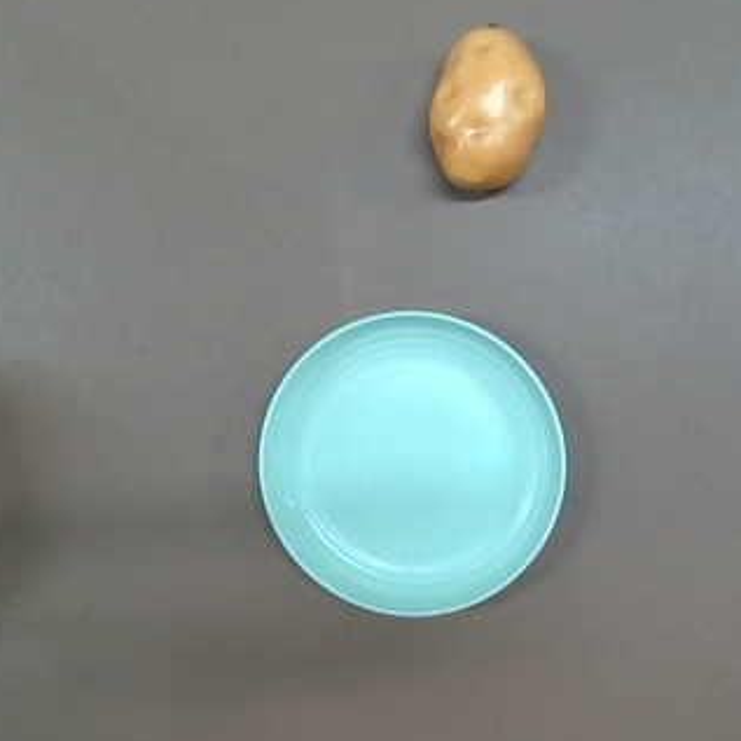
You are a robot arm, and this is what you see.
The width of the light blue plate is 19.6 cm.
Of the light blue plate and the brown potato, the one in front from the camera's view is the brown potato.
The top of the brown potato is 5.5 cm above the table.
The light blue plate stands 2.3 cm high.
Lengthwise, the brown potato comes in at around 9.1 cm.
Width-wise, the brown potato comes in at 6.4 cm.
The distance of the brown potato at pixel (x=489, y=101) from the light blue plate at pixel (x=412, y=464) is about 22.5 cm.
